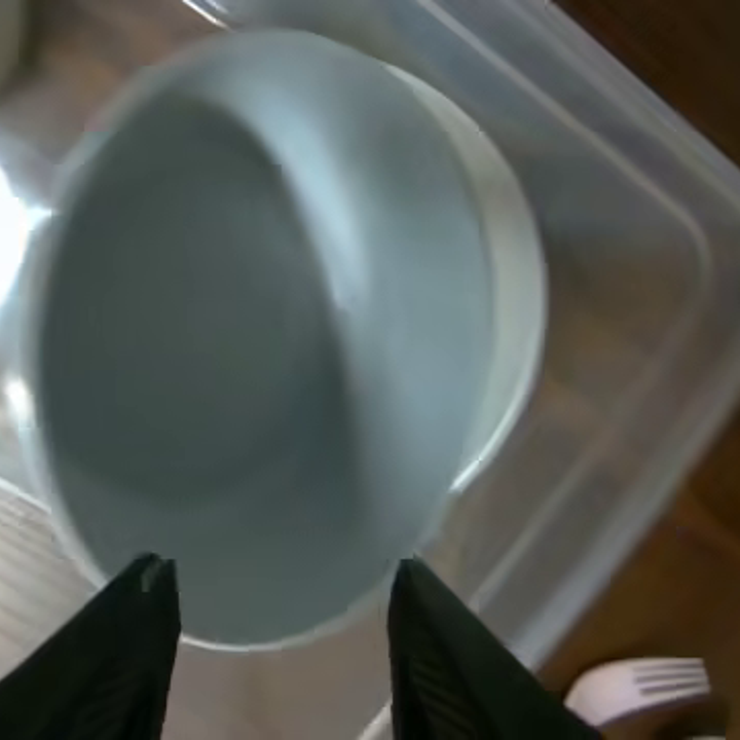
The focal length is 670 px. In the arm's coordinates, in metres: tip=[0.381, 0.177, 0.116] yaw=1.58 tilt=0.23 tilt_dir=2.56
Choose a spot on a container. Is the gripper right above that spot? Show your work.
Container: at (734, 229)
Where the gripper would land: (230, 400)
Gap right in the picture ≈ 0.169 m
Gap up in the picture ≈ 0.049 m
Picture right, in the arm's axes = (cos(yaw), sin(yaw)) = (cos(1.58), sin(1.58)) = (-0.009, 1.000)
Picture up, in the arm's axes = (-sin(yaw), cos(yaw)) = (-1.000, -0.009)
Move = gap right × picture right + gap up × picture up = 0.169 × (-0.009, 1.000) + 0.049 × (-1.000, -0.009) = (-0.051, 0.169) m
New position = tip + move = (0.381, 0.177) + (-0.051, 0.169) = (0.330, 0.346) m
Length of the move = √((-0.051)² + 0.169²) = 0.177 m
Lined up (within 0.02 m)? 0.177 ≥ 0.02, so no
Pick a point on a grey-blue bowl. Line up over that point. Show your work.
Grey-blue bowl: at (264, 350)
Where the gripper would land: (230, 400)
Gap right in the picture ≈ 0.010 m
Gap up in the picture ≈ 0.015 m
Picture right, in the arm's axes = (cos(yaw), sin(yaw)) = (cos(1.58), sin(1.58)) = (-0.009, 1.000)
Picture up, in the arm's axes = (-sin(yaw), cos(yaw)) = (-1.000, -0.009)
Move = gap right × picture right + gap up × picture up = 0.010 × (-0.009, 1.000) + 0.015 × (-1.000, -0.009) = (-0.015, 0.010) m
New position = tip + move = (0.381, 0.177) + (-0.015, 0.010) = (0.366, 0.187) m
Length of the move = √((-0.015)² + 0.010²) = 0.018 m
Lined up to begin with (within 0.02 m)? 0.018 < 0.02, so yes
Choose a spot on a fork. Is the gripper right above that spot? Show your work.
Fork: at (642, 679)
Where the gripper would land: (230, 400)
Gap right in the picture ≈ 0.166 m
Gap up in the picture ≈ -0.130 m
Picture right, in the arm's axes = (cos(yaw), sin(yaw)) = (cos(1.58), sin(1.58)) = (-0.009, 1.000)
Picture up, in the arm's axes = (-sin(yaw), cos(yaw)) = (-1.000, -0.009)
Move = gap right × picture right + gap up × picture up = 0.166 × (-0.009, 1.000) + (-0.130) × (-1.000, -0.009) = (0.129, 0.167) m
New position = tip + move = (0.381, 0.177) + (0.129, 0.167) = (0.510, 0.344) m
Length of the move = √(0.129² + 0.167²) = 0.211 m
Lined up (within 0.02 m)? 0.211 ≥ 0.02, so no
